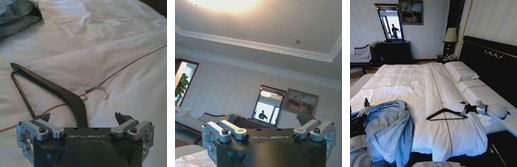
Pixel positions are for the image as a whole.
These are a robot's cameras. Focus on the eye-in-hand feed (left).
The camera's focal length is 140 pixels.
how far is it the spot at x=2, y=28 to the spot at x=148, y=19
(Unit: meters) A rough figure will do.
1.17 m
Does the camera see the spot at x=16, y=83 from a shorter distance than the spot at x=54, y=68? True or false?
true
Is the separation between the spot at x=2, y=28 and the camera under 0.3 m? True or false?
false
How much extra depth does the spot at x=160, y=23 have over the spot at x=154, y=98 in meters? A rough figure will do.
0.80 m
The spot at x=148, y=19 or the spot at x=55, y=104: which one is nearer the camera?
the spot at x=55, y=104
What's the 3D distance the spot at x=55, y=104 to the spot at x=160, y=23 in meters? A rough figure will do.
1.27 m
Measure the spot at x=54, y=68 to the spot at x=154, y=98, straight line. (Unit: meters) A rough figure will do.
0.32 m
